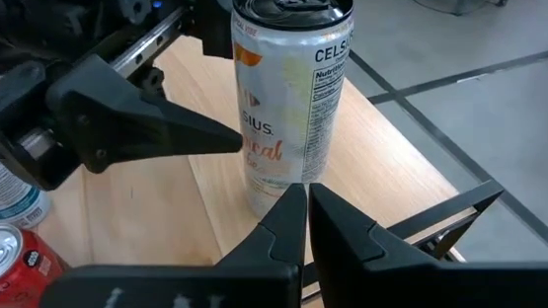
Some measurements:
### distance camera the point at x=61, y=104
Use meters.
0.129 m.

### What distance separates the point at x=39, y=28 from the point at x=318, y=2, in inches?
5.8 in.

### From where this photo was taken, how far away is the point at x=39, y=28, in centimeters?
17.1 cm.

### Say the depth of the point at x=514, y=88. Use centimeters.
203.7 cm.

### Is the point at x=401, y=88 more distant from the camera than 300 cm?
No.

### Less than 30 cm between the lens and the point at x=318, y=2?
Yes.

